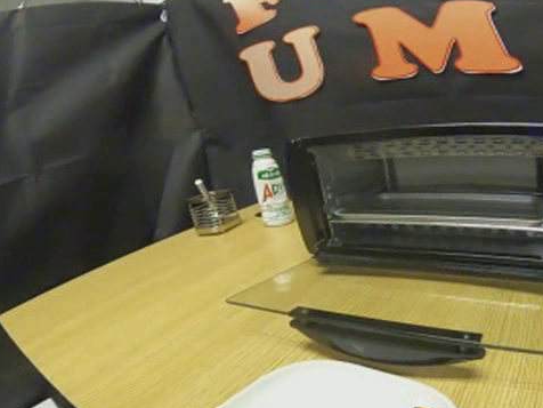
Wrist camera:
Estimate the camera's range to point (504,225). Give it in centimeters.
About 32.3 centimeters from the camera.
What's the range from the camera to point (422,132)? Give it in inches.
About 13.6 inches from the camera.
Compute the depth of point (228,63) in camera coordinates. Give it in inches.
Looks like 46.7 inches.
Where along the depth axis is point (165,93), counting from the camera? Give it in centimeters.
It's about 128.6 centimeters away.
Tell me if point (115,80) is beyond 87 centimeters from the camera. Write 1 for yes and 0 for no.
1
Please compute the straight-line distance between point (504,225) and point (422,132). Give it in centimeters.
About 13.6 centimeters apart.
